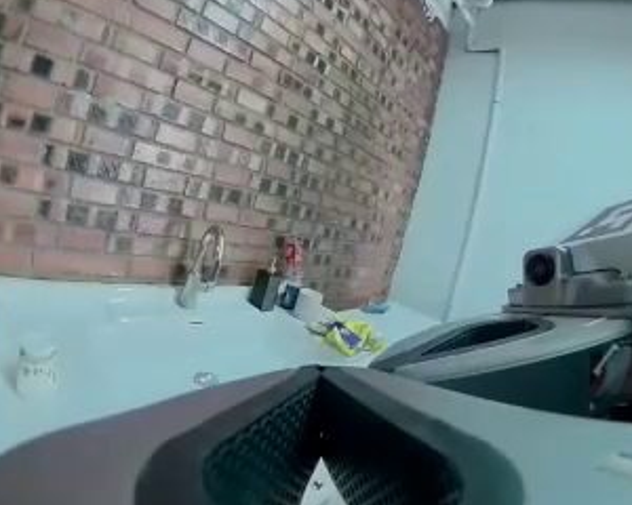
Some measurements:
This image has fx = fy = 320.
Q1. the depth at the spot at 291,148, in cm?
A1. 108.0 cm.

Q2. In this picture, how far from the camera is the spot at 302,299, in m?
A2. 1.118 m.

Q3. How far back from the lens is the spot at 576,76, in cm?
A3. 127.6 cm.

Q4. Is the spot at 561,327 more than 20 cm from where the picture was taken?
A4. No.

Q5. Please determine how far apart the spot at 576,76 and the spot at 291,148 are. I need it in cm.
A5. 162.7 cm.

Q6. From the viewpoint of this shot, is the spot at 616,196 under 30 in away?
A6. No.

